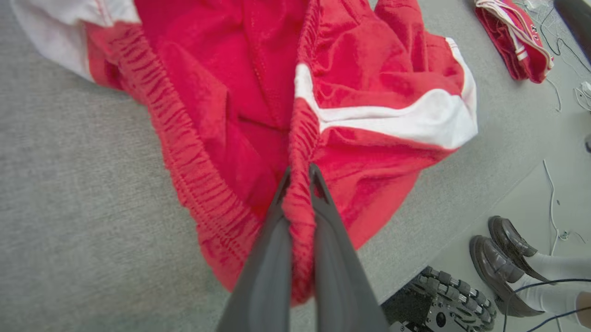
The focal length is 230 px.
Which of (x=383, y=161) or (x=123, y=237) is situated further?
(x=383, y=161)

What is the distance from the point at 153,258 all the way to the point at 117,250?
1.8 cm

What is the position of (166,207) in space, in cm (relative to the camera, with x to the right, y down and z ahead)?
(-7.1, 2.7, 12.3)

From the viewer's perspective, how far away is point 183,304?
0.118 metres

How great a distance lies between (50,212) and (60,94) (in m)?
0.063

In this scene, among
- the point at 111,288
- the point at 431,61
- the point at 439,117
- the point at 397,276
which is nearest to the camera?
the point at 111,288

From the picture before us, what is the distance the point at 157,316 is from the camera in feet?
0.370

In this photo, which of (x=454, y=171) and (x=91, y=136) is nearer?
(x=91, y=136)

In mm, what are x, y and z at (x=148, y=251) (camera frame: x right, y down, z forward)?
(-77, 49, 116)

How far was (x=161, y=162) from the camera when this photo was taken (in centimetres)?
12.7

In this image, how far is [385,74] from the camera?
0.163m

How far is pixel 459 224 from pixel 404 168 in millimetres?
132

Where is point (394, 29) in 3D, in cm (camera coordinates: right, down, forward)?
(9.1, -11.9, 20.5)

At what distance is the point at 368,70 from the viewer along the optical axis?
16.5 centimetres

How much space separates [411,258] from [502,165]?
0.191 meters

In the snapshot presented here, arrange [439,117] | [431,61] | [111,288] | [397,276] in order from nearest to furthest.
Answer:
[111,288] < [439,117] < [397,276] < [431,61]

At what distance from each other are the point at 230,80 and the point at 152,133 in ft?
0.196

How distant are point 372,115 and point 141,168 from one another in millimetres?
133

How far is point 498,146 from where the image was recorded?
0.882 feet

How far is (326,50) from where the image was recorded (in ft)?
0.567

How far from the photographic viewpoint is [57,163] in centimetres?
10.9

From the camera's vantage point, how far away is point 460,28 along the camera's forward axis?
301mm

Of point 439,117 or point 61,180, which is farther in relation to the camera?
point 439,117
